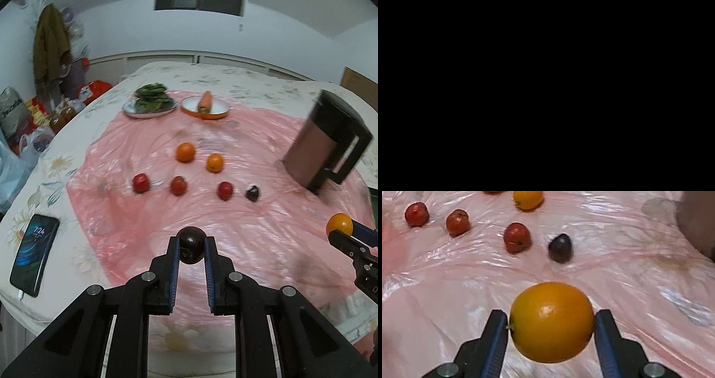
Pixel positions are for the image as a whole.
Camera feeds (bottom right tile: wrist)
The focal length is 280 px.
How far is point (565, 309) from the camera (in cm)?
11.1
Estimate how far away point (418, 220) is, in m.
0.359
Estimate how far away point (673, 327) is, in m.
0.228
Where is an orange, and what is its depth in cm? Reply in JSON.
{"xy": [551, 322], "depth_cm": 10.7}
